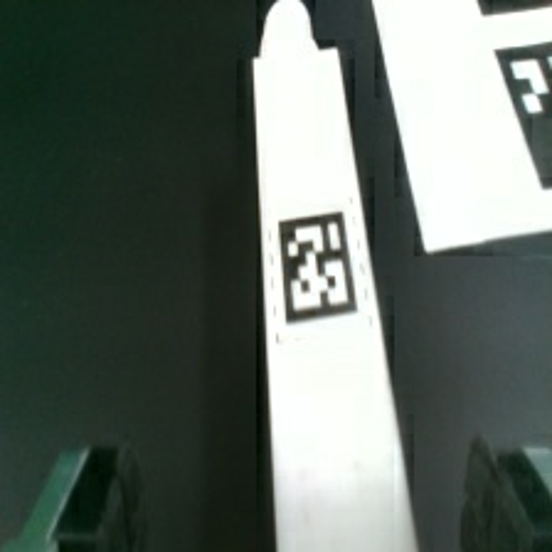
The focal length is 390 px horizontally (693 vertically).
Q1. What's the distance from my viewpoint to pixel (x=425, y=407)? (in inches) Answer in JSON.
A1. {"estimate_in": 5.0}

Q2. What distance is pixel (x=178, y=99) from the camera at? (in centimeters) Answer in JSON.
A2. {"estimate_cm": 17.5}

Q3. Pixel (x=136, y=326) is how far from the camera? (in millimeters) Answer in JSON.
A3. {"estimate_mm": 139}

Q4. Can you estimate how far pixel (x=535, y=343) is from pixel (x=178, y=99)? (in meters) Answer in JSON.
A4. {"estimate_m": 0.151}

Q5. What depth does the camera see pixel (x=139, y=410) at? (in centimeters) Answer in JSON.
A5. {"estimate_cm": 12.8}

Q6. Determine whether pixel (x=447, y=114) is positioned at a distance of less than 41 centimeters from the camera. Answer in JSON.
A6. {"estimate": true}

